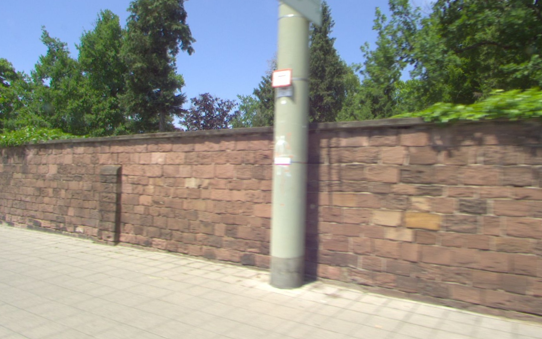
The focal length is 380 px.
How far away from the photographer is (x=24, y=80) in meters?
38.6

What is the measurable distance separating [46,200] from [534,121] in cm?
925

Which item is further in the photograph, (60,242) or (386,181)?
(60,242)

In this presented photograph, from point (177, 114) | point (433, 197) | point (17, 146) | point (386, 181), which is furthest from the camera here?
point (177, 114)

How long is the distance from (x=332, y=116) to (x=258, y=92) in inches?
272

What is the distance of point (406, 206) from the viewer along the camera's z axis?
14.0 feet

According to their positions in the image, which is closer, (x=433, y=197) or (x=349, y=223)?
(x=433, y=197)

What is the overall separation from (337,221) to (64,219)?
248 inches

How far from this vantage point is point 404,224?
14.0ft

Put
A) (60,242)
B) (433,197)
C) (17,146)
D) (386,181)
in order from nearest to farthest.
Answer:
(433,197), (386,181), (60,242), (17,146)

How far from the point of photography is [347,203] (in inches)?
185

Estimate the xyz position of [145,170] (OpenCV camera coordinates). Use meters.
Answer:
(-2.23, 0.02, 6.93)

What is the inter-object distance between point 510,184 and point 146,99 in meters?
14.2

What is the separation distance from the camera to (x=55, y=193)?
857 cm

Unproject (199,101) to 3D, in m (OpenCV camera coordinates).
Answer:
(-11.05, -10.23, 60.19)

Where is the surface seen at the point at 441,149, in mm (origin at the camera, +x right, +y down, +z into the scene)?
(1850, -211, 4093)

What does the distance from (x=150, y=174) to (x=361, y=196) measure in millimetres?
3933

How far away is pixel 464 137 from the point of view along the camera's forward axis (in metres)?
3.97

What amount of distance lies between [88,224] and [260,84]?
60.9 feet

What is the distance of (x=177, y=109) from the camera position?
15.9 metres

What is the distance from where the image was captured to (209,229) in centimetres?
597

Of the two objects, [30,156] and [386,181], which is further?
[30,156]

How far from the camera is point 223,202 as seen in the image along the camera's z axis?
19.2ft
